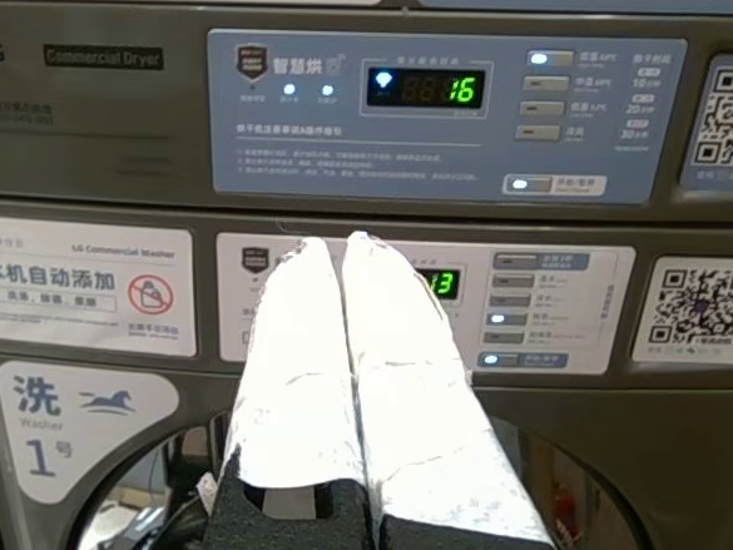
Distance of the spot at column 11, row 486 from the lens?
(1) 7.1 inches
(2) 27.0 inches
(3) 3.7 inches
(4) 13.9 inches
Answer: (2) 27.0 inches
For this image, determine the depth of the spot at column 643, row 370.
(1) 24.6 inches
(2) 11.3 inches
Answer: (1) 24.6 inches
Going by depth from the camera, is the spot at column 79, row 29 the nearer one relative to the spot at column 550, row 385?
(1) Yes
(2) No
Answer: (1) Yes
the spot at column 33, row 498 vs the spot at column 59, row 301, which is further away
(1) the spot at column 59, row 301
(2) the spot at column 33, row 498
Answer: (2) the spot at column 33, row 498
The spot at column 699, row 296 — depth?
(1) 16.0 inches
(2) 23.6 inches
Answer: (2) 23.6 inches
